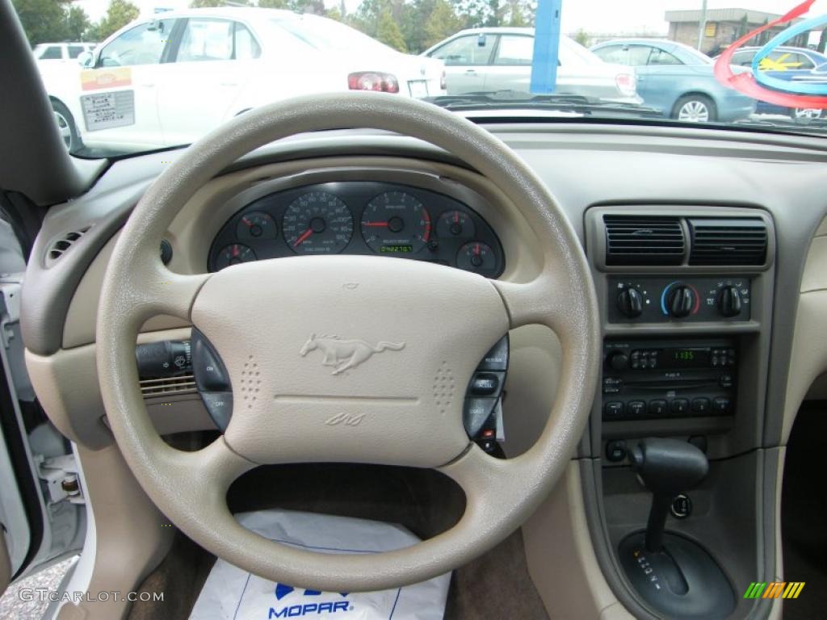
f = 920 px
Under 0.51 m from the camera, the instrument cluster? Return a boolean.
False
What is the depth value of the spot at (569, 519) (metres)? No need to be exact. Number only.
1.20
So how far away from us is the gear shift lever at (665, 479) in this picture (metres)? No need to be exact. Number only.
1.09
Report the depth value at the spot at (325, 412). Report lengths in metres. No need to be exact. Number only.
0.94
